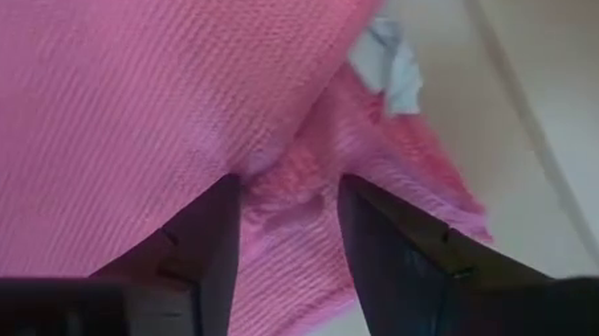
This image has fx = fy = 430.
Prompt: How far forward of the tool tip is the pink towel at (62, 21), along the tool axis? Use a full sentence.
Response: The forward offset of the pink towel at (62, 21) from the gripper's fingertips along the gripper's axis is 0.013 m.

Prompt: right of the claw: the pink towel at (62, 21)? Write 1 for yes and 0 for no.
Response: 0

